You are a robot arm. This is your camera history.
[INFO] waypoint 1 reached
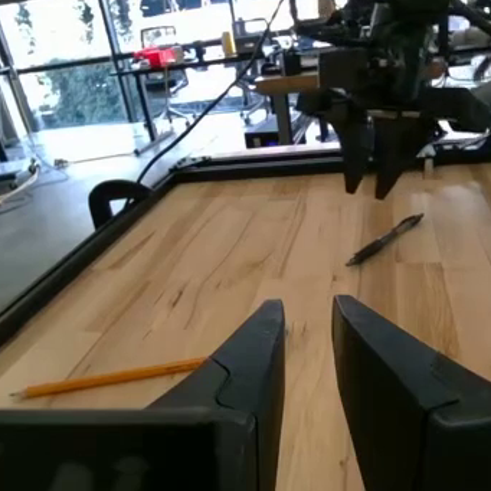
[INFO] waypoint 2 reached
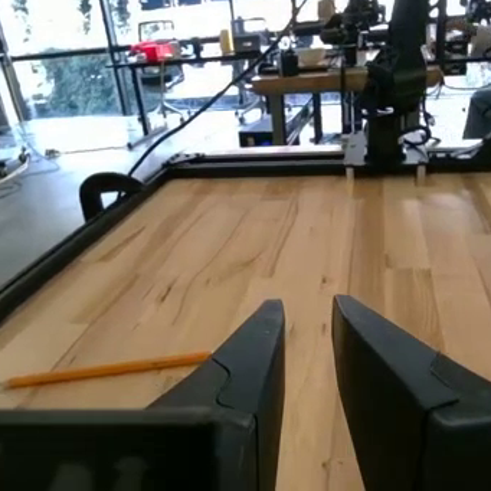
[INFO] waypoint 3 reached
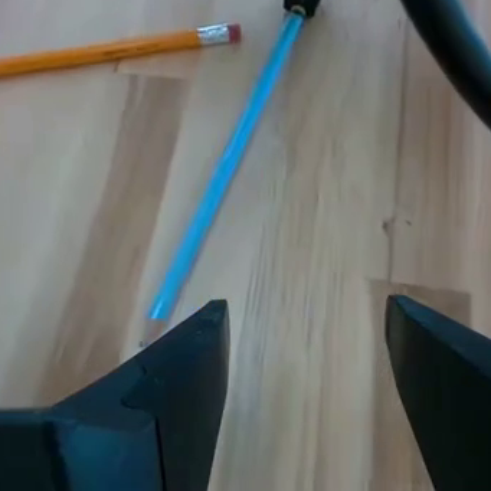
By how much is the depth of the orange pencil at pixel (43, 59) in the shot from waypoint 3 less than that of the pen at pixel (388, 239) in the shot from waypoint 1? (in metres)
0.286
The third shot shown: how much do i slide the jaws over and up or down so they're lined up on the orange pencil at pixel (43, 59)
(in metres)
left by 0.116, up by 0.060
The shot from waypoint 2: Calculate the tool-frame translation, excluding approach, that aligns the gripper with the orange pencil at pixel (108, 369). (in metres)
left by 0.131, down by 0.165
